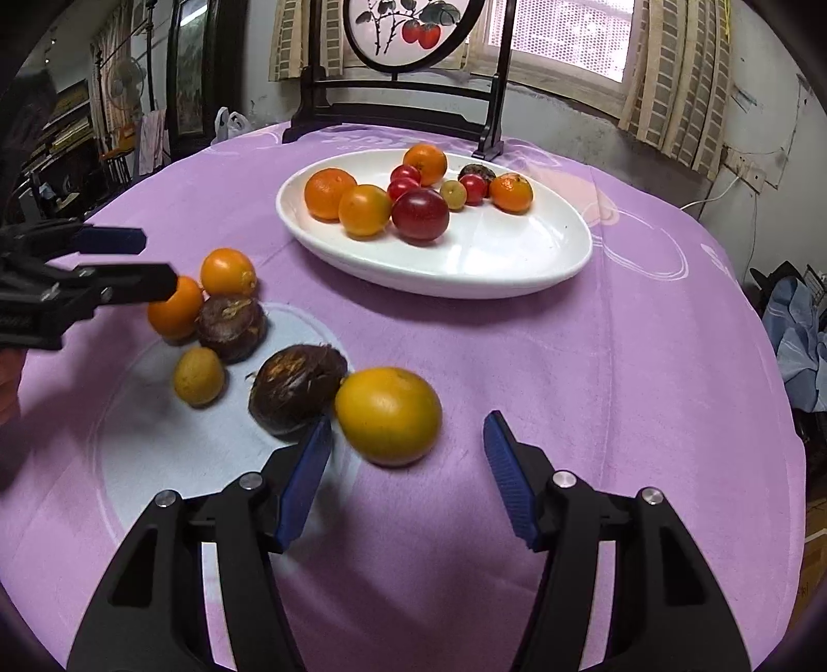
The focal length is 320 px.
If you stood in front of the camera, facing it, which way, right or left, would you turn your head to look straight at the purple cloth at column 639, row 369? left
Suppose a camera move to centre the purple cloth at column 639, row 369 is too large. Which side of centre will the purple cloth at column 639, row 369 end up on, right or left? left
